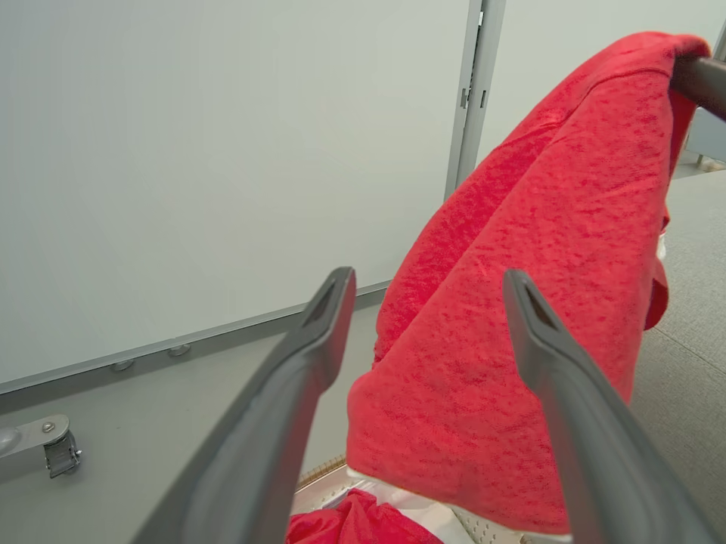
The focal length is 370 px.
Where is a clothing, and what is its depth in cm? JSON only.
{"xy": [553, 212], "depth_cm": 14.4}
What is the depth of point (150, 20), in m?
0.428
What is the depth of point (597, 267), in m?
0.140
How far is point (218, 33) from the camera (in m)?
0.473
